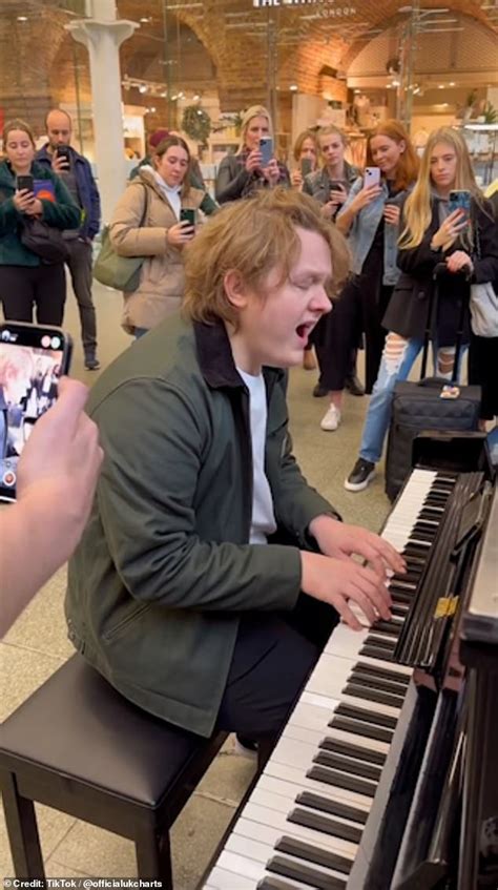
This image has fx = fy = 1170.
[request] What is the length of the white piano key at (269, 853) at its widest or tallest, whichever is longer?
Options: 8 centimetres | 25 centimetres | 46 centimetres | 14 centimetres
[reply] 14 centimetres
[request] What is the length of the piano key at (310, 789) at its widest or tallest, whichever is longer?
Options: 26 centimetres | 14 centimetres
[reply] 14 centimetres
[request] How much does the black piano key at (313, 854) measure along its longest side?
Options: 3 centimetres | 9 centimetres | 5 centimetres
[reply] 9 centimetres
